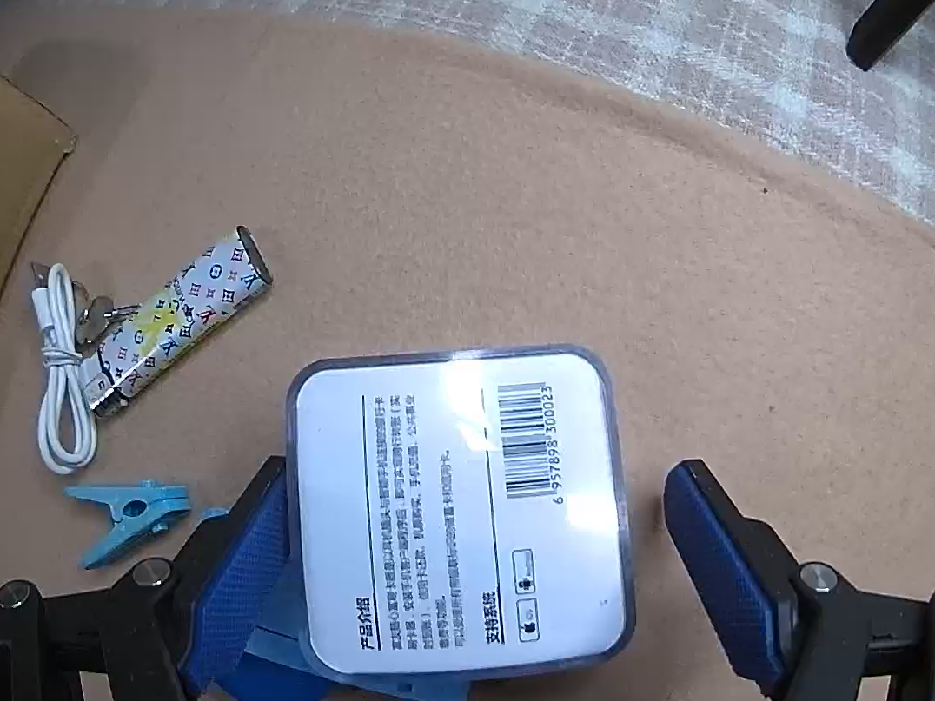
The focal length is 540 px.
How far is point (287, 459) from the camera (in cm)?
10.4
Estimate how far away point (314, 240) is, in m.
0.15
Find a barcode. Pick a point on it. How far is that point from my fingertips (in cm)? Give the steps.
Where the fingertips would meet: at (487, 468), depth ≈ 12.9 cm
Barcode: at (526, 406), depth ≈ 10.9 cm
Forward = object depth − fingertip depth = 10.9 − 12.9 = -2.0 cm
Right of the fingertips ≈ 0.8 cm
Down from the fingertips ≈ -1.9 cm
Straight-line distance = √(forward² + right² + down²) = √((-2.0)² + 0.8² + (-1.9)²) = 2.9 cm
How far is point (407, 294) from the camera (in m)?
0.15
